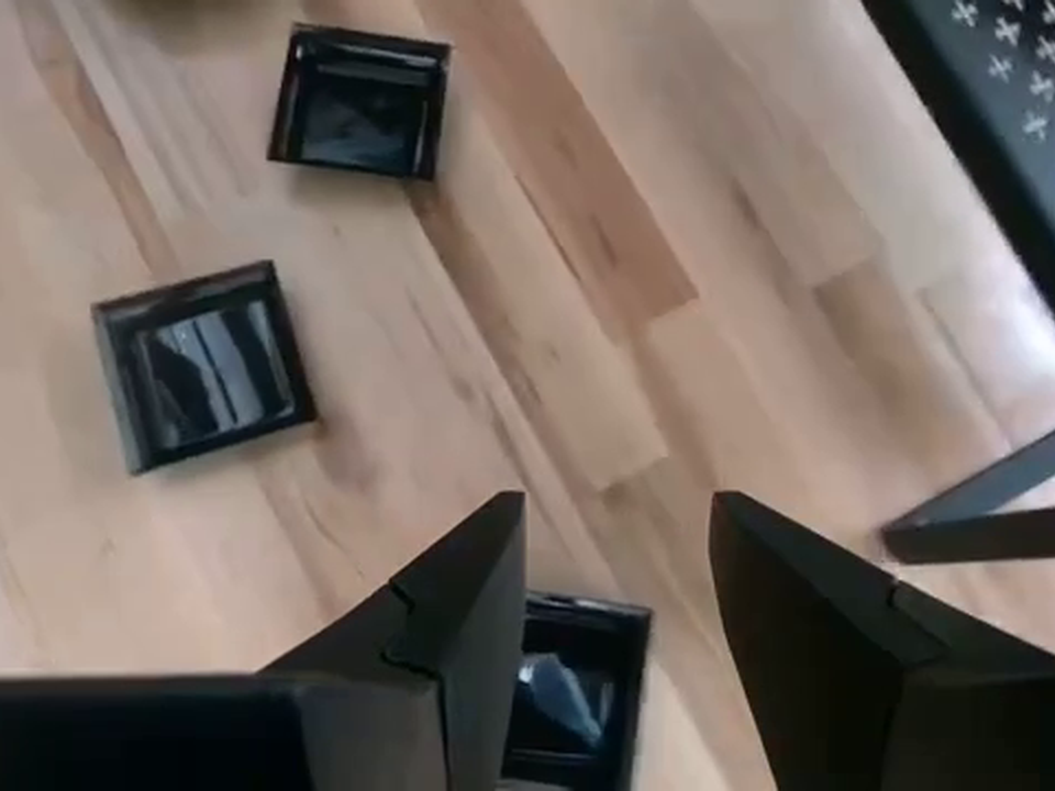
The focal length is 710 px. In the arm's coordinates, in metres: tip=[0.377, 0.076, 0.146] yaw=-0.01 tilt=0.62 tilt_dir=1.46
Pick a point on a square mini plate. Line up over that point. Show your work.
Square mini plate: at (203, 370)
Where the gripper would land: (558, 554)
Error right in the image ≈ -0.126 m
Error up in the image ≈ 0.060 m
Image right, in the arm's axes = (cos(yaw), sin(yaw)) = (cos(-0.01), sin(-0.01)) = (1.000, -0.010)
Image up, in the arm's axes = (-sin(yaw), cos(yaw)) = (0.010, 1.000)
Move = error right × image right + error up × image up = -0.126 × (1.000, -0.010) + 0.060 × (0.010, 1.000) = (-0.125, 0.061) m
Target = tip + move = (0.377, 0.076) + (-0.125, 0.061) = (0.252, 0.137) m
Distance to move = √((-0.125)² + 0.061²) = 0.139 m
Lined up before moving (within 0.02 m)? 0.139 ≥ 0.02, so no
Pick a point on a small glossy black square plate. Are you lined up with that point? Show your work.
Small glossy black square plate: at (574, 723)
Where the gripper would land: (558, 554)
Error right in the image ≈ 0.005 m
Error up in the image ≈ -0.056 m
Image right, in the arm's axes = (cos(yaw), sin(yaw)) = (cos(-0.01), sin(-0.01)) = (1.000, -0.010)
Image up, in the arm's axes = (-sin(yaw), cos(yaw)) = (0.010, 1.000)
Move = error right × image right + error up × image up = 0.005 × (1.000, -0.010) + (-0.056) × (0.010, 1.000) = (0.004, -0.056) m
Target = tip + move = (0.377, 0.076) + (0.004, -0.056) = (0.381, 0.020) m
Distance to move = √(0.004² + (-0.056)²) = 0.056 m
Lined up (within 0.02 m)? 0.056 ≥ 0.02, so no
